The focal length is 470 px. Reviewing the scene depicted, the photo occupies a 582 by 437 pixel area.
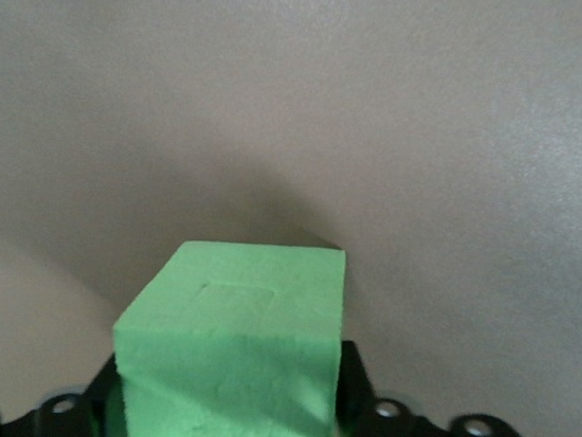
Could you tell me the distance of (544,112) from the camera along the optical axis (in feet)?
0.495

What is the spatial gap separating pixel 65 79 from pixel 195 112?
4.9 centimetres

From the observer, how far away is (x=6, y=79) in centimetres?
16.6

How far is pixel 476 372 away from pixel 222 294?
0.108m

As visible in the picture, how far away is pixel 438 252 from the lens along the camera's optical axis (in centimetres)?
17.0

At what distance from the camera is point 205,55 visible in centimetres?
15.6

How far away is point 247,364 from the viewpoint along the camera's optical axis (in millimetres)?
121

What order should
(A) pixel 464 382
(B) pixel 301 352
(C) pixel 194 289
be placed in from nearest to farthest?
(B) pixel 301 352
(C) pixel 194 289
(A) pixel 464 382

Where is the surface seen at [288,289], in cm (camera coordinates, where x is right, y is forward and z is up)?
(-0.1, 14.2, -2.1)

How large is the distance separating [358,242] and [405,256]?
0.70 inches

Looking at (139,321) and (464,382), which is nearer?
(139,321)

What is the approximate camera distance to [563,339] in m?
0.176

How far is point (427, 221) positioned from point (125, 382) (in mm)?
109

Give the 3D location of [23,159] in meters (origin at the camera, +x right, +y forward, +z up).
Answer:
(-0.103, 0.175, 0.023)

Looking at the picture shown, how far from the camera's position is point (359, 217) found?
0.554 feet

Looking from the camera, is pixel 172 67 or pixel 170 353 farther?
pixel 172 67

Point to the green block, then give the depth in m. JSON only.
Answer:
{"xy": [231, 370], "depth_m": 0.122}

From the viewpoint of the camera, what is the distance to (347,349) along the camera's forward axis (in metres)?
0.151
